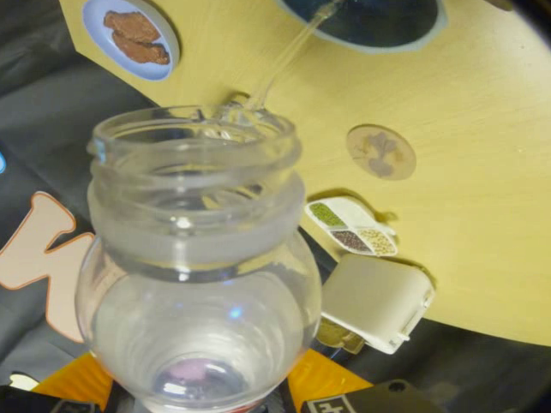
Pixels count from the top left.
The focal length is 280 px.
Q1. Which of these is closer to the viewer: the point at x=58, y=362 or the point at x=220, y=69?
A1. The point at x=220, y=69.

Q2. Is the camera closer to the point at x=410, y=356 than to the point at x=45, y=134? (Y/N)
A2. N.

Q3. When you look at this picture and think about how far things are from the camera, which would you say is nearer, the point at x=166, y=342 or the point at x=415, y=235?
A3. The point at x=166, y=342.

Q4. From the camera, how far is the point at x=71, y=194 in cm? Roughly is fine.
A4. 53 cm.

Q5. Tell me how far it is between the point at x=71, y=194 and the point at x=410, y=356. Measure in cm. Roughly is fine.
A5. 111 cm.

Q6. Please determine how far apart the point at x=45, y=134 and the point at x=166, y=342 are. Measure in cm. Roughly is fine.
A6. 72 cm.

